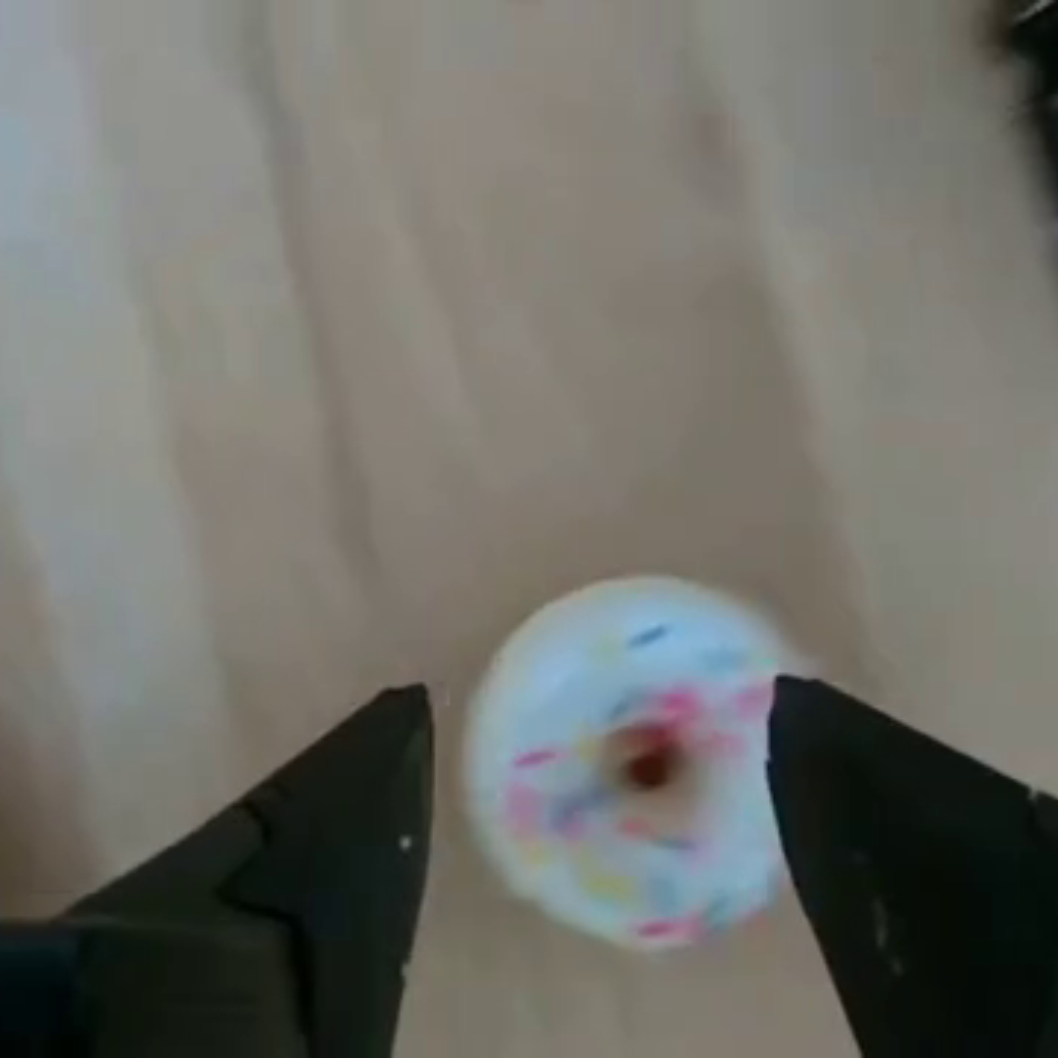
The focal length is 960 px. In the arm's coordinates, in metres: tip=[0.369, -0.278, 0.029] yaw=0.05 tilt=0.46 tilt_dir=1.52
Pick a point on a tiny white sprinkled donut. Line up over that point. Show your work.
Tiny white sprinkled donut: at (624, 824)
Where the gripper would land: (573, 695)
Offset right in the image: about 0.007 m
Offset up in the image: about -0.017 m
Image right, in the arm's axes = (cos(yaw), sin(yaw)) = (cos(0.05), sin(0.05)) = (0.999, 0.050)
Image up, in the arm's axes = (-sin(yaw), cos(yaw)) = (-0.050, 0.999)
Move = offset right * image right + offset up * image up = 0.007 * (0.999, 0.050) + (-0.017) * (-0.050, 0.999) = (0.008, -0.017) m
Target = tip + move = (0.369, -0.278) + (0.008, -0.017) = (0.377, -0.295) m
Length of the move = sqrt(0.008^2 + (-0.017)^2) = 0.019 m
Lined up already (within 0.02 m)? 0.019 < 0.02, so yes
